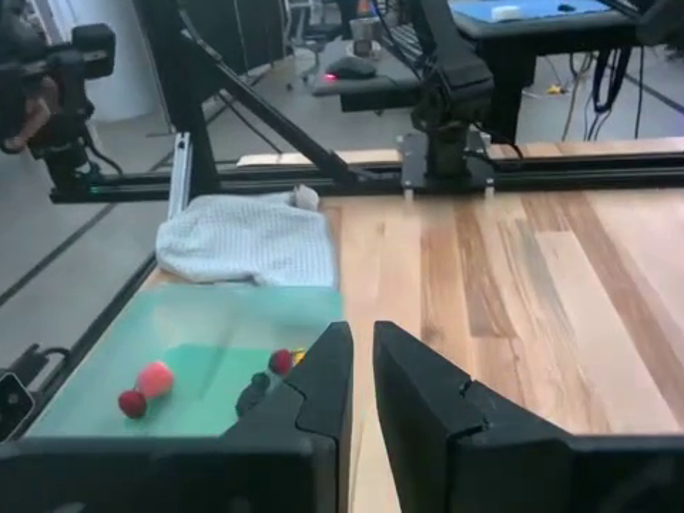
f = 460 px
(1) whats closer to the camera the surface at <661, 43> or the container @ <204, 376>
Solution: The surface at <661, 43>.
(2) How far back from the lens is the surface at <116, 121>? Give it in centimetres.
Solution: Approx. 395.9 cm.
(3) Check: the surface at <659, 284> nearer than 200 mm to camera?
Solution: No.
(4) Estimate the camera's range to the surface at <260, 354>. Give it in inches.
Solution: Approx. 16.6 in.
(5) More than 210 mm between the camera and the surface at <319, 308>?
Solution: Yes.
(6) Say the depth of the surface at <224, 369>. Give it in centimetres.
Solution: Approx. 41.0 cm.
